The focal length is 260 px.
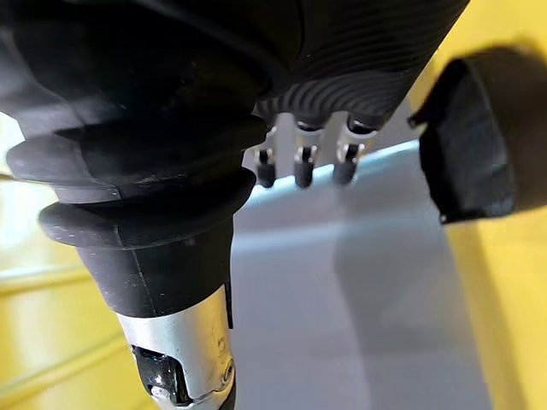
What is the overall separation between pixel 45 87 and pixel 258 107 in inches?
2.71

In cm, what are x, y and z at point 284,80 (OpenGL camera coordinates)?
(0.4, 3.6, -6.8)

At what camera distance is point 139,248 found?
6.7cm

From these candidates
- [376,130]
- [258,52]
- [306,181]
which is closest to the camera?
[258,52]

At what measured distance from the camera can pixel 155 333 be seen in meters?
0.091

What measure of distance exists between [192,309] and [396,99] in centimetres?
10.7

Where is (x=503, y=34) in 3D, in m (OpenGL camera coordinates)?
(0.185, 0.142, -0.196)

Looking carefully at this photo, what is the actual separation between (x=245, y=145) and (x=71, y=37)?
0.134 feet

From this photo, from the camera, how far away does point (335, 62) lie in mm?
74

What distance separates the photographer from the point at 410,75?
0.086 meters

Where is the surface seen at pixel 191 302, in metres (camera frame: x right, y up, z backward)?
(-0.026, -0.030, -0.088)

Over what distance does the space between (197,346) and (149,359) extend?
0.057 ft

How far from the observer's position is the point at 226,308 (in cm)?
10.4

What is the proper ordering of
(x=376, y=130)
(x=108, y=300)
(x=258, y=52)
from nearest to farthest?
(x=258, y=52), (x=108, y=300), (x=376, y=130)

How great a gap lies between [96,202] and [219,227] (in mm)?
32

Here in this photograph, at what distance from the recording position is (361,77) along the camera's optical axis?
0.084 metres

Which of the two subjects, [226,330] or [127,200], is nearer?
[127,200]

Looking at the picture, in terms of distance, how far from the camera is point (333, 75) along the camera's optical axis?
0.267ft

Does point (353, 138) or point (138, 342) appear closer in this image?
point (138, 342)

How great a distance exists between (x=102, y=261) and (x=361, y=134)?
0.140 m

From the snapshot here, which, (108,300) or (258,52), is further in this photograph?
(108,300)

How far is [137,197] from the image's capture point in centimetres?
6.3

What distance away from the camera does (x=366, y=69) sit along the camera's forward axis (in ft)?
0.265
